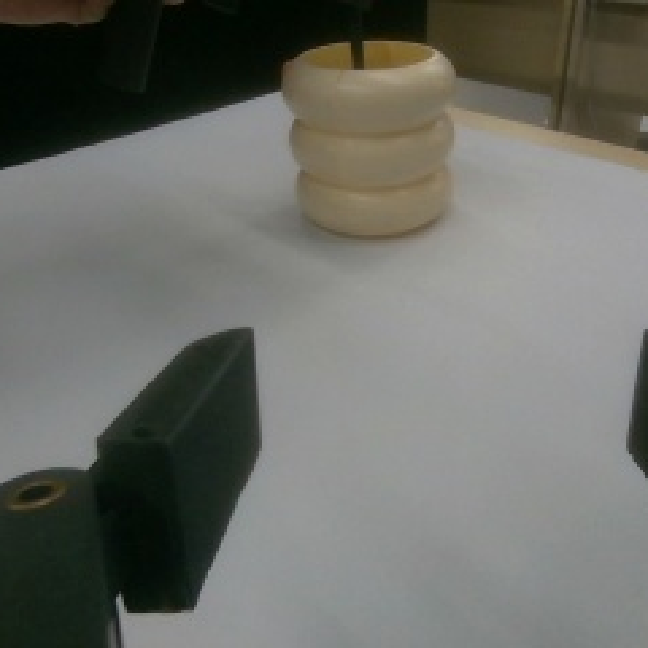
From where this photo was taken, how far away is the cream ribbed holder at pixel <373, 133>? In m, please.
0.32 metres, roughly.
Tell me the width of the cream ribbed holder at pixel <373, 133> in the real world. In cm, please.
I'd say 10 centimetres.
